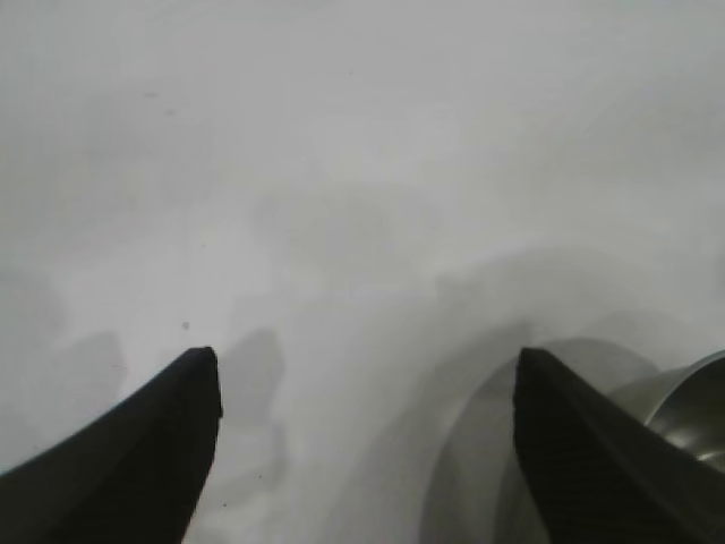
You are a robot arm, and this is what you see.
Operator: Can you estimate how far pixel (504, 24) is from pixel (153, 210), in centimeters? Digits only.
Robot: 24.4
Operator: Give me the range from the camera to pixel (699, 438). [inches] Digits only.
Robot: 12.2
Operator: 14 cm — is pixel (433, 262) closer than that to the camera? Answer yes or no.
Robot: No.
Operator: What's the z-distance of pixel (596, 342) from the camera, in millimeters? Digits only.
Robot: 338
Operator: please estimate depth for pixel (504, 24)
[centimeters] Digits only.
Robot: 36.4
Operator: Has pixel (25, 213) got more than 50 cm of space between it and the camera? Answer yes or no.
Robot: No.
